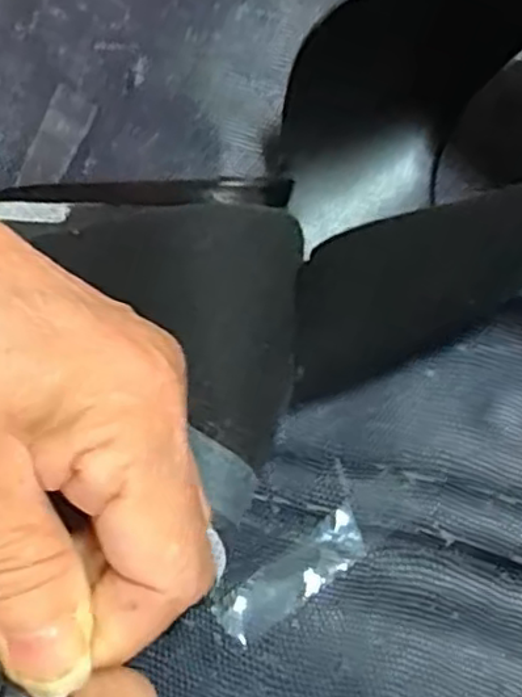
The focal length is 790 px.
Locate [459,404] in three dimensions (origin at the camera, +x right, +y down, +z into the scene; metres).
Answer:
(0.063, 0.018, 0.249)

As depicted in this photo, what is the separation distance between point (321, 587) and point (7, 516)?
0.375 ft

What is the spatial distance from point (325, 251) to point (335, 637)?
4.27 inches

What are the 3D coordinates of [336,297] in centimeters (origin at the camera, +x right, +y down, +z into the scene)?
(2.0, -1.3, 21.4)

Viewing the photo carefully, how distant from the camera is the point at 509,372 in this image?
0.251 metres

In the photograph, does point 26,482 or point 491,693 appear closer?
point 26,482

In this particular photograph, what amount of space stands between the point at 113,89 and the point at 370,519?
17.1 cm

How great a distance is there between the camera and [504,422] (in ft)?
0.805

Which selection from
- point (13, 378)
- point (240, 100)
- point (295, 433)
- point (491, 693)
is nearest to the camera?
point (13, 378)

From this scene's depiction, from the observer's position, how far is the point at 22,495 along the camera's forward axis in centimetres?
14.1

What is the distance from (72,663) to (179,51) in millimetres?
213

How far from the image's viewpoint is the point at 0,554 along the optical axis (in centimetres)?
14.0

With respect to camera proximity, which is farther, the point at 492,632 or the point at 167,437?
the point at 492,632

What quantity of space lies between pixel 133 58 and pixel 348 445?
0.503ft

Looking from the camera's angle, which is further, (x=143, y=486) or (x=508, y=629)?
(x=508, y=629)

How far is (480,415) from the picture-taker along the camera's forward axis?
0.810 ft

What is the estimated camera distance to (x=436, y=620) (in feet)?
0.725

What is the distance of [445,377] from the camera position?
0.828 ft

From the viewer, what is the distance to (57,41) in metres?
0.288

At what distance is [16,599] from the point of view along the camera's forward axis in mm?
143

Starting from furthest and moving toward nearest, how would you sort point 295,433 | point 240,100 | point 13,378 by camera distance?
1. point 240,100
2. point 295,433
3. point 13,378

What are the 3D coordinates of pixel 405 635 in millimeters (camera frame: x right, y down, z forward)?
(42, 83, 220)
